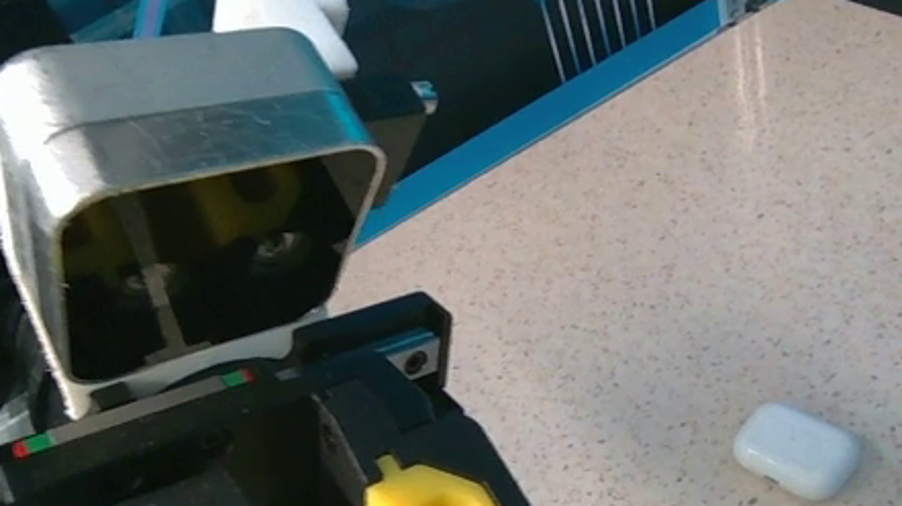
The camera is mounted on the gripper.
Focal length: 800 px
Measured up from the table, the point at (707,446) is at 0.0 centimetres.
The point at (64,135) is 37.5 centimetres above the table.
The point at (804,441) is 2.0 centimetres above the table.
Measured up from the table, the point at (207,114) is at 36.8 centimetres.
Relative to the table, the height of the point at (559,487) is 0.0 centimetres.
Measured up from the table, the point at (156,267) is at 35.5 centimetres.
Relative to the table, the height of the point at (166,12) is 22.4 centimetres.
